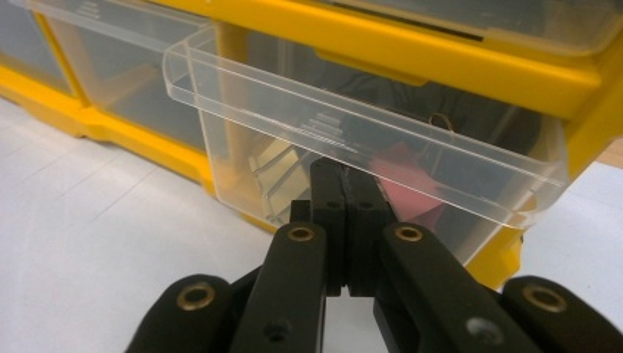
For this image, determine the depth of pixel column 115, row 212.
=> 18.5 centimeters
camera to pixel column 224, row 158 distance pls
=> 14.2 centimeters
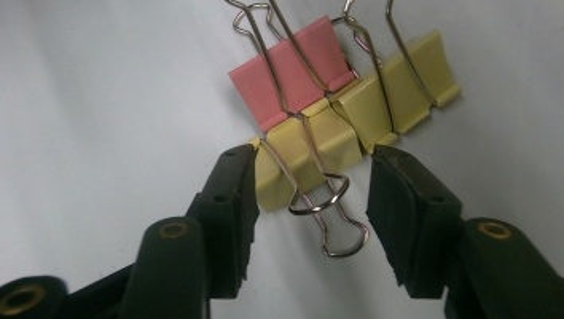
For this image, determine the depth of pixel column 368, row 265.
=> 12.8 centimeters
camera to pixel column 336, row 189 distance pls
=> 13.4 centimeters
